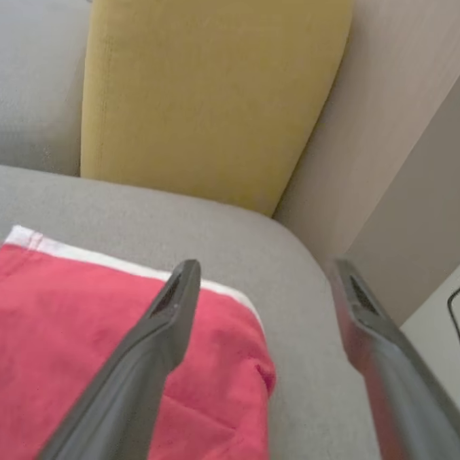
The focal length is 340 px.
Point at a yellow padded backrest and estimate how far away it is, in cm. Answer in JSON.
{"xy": [213, 72], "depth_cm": 39.5}
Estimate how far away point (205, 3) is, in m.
0.350
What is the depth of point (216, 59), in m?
0.387
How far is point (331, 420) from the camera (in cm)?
24.8
